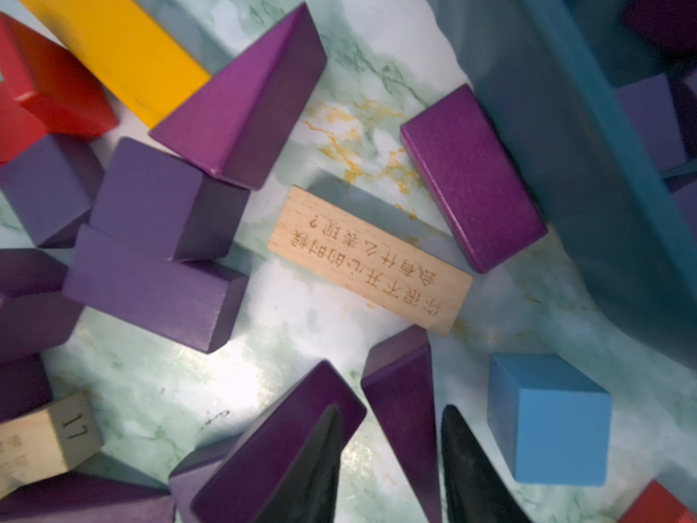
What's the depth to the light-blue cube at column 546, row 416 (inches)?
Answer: Approximately 3.5in.
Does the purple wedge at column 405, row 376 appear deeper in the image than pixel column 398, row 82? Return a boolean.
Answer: False
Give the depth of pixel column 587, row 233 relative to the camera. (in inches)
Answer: That's 3.2in.
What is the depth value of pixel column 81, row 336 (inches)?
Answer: I'd say 5.6in.
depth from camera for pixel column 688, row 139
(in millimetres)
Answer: Close to 97mm.
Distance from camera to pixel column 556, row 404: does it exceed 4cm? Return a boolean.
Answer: True
